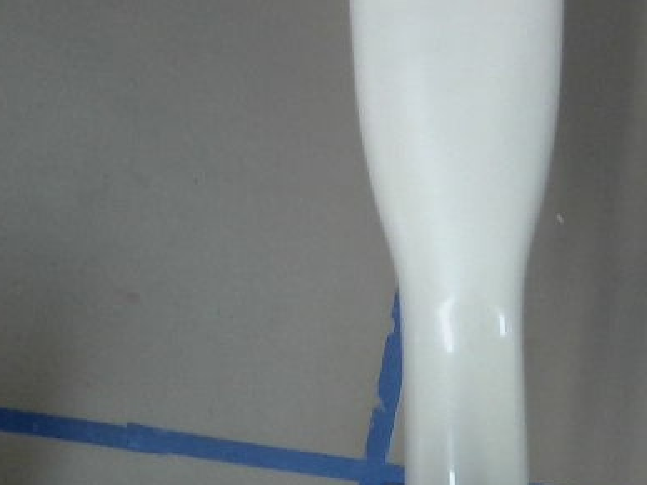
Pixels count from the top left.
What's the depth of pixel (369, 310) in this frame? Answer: It's roughly 310 mm from the lens.
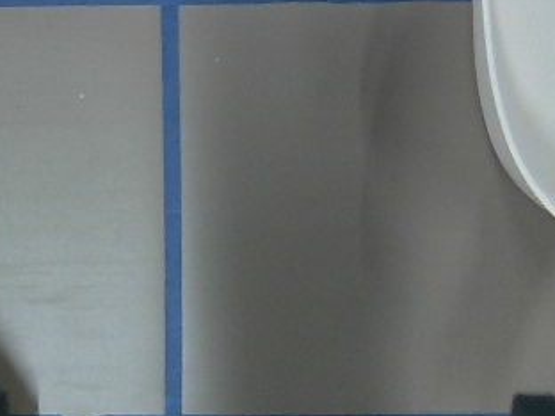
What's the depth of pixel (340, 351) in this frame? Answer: It's roughly 465 mm from the lens.
